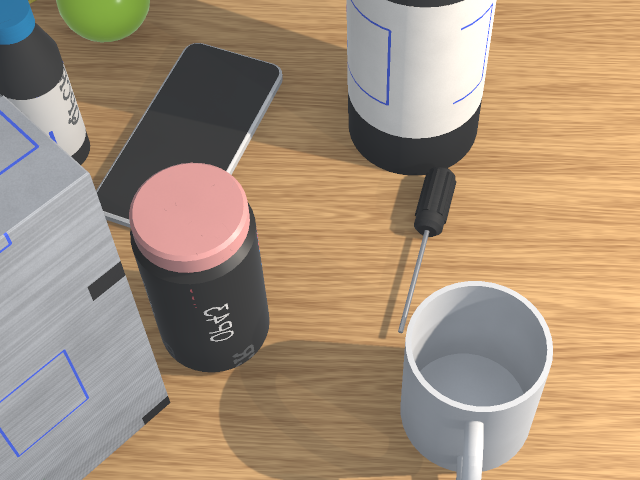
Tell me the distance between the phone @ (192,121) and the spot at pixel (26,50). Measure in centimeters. about 13.5 centimetres
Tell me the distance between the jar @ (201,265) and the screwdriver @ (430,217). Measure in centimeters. about 18.7 centimetres
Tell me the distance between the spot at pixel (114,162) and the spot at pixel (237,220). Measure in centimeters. about 20.3 centimetres
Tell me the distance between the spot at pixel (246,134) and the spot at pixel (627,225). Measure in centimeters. about 25.6 centimetres
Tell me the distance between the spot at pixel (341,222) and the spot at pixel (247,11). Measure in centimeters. about 20.0 centimetres
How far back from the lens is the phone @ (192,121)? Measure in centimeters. about 74.5 centimetres
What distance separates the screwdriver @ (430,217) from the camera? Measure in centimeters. about 68.4 centimetres
